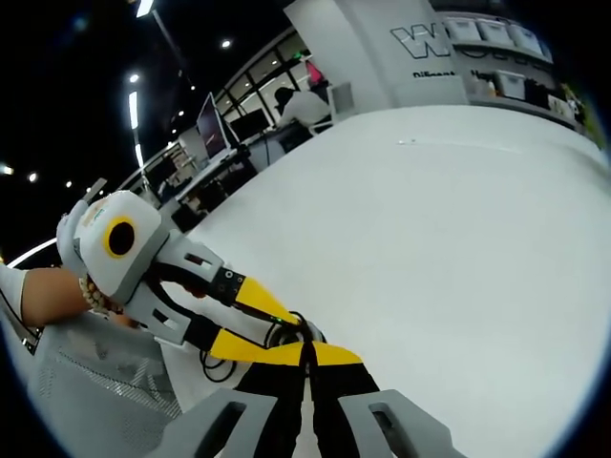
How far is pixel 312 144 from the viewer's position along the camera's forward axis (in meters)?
0.676

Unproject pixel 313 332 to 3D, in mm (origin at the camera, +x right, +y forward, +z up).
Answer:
(4, 131, -63)

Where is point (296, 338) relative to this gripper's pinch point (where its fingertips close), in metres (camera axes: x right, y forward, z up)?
(-0.012, 0.006, -0.006)

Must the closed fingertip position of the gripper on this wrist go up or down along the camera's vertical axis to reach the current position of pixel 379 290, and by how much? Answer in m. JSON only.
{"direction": "up", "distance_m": 0.022}

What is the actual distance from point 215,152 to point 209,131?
0.094 meters

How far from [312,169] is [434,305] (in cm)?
40.1

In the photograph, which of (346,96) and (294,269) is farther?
(346,96)

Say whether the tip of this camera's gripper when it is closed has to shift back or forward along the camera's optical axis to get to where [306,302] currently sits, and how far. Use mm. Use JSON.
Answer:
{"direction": "forward", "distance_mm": 53}

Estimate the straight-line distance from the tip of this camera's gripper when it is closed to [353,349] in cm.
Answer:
3.3

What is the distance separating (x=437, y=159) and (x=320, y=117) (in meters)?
1.827

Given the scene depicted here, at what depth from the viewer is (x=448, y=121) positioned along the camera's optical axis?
408mm

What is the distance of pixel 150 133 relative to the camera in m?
2.770

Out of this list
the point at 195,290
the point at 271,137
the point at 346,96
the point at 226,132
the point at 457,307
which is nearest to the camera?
the point at 457,307

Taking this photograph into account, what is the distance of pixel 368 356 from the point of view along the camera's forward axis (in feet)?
0.393

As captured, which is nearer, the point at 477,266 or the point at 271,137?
the point at 477,266

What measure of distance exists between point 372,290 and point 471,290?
0.277 ft

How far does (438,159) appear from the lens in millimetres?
271

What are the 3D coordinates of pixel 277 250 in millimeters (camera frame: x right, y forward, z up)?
(-40, 261, -11)

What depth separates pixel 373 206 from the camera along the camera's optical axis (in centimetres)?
24.7

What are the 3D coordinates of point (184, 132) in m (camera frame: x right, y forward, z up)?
(-2.979, 3.684, 2.657)

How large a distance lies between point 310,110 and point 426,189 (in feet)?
6.262

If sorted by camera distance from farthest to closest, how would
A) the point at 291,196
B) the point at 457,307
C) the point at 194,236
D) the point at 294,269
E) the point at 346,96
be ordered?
the point at 346,96, the point at 194,236, the point at 291,196, the point at 294,269, the point at 457,307

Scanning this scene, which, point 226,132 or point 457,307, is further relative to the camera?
point 226,132

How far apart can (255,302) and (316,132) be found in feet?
6.546

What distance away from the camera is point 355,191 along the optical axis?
294 millimetres

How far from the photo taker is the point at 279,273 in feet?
0.741

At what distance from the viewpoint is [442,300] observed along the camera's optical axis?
12.4 cm
